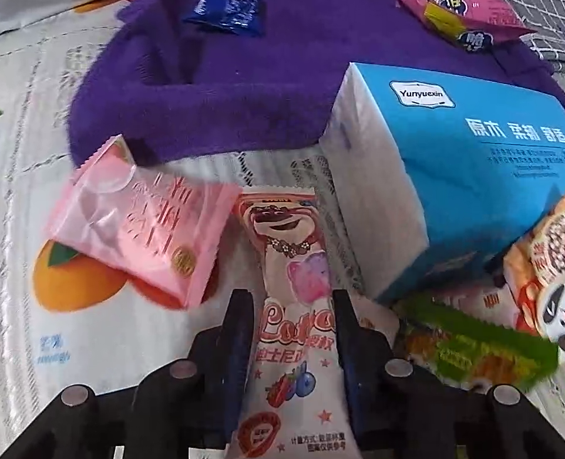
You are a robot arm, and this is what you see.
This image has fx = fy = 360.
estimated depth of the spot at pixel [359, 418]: 70 mm
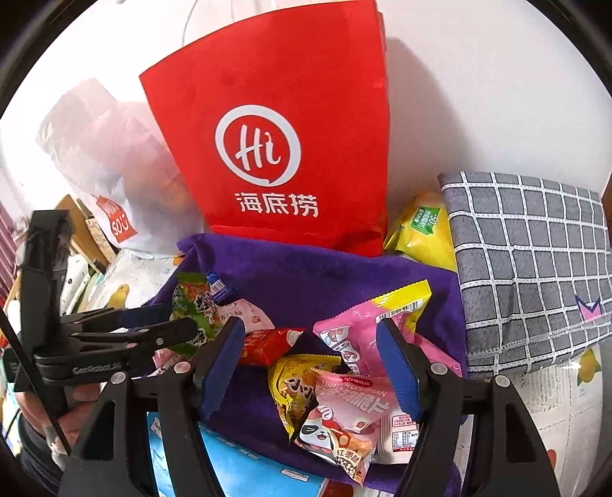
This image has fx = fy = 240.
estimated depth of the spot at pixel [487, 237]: 198 mm
